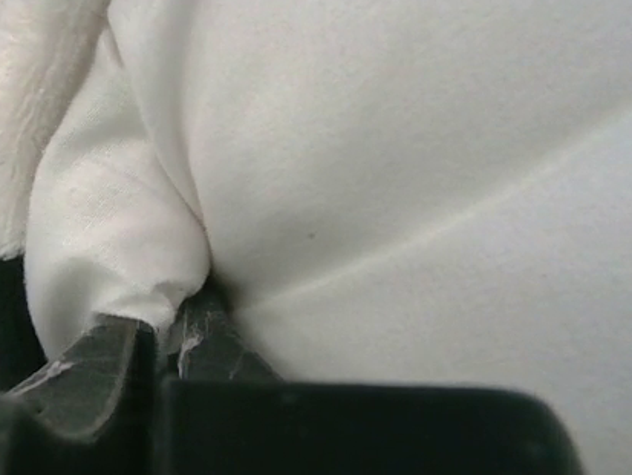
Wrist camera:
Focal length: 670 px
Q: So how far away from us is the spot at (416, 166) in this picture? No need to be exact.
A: 111mm
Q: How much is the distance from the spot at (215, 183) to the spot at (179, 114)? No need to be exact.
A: 15mm
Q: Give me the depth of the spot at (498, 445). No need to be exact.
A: 35mm
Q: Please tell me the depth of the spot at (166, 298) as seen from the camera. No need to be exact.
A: 114mm
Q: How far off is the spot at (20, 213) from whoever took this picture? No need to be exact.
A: 124mm
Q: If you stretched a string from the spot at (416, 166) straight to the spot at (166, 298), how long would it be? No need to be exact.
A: 48mm
